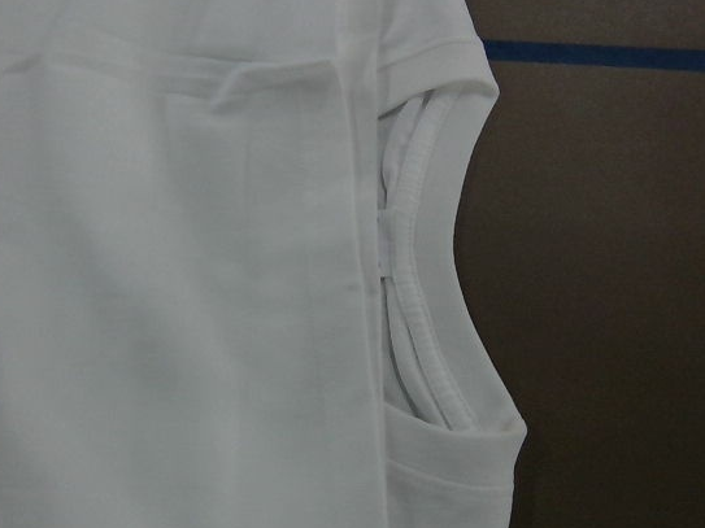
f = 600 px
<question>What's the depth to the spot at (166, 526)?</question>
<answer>approx. 0.255 meters</answer>
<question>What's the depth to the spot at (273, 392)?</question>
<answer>approx. 0.259 meters</answer>
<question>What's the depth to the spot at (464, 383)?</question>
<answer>approx. 0.250 meters</answer>
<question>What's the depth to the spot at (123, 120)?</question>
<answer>approx. 0.289 meters</answer>
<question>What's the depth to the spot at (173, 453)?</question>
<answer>approx. 0.261 meters</answer>
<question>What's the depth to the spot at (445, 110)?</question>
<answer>approx. 0.271 meters</answer>
